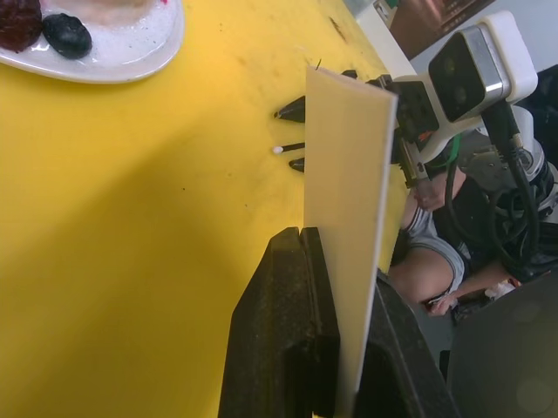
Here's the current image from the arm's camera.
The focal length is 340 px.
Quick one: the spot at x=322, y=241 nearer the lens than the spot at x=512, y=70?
yes
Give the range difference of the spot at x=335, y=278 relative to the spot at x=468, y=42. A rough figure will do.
about -12 cm
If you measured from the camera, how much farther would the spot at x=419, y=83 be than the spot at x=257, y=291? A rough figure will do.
about 16 cm
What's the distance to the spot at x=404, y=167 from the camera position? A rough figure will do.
about 23 cm
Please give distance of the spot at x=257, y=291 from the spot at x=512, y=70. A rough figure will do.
about 18 cm
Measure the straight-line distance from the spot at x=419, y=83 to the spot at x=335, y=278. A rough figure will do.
about 20 cm
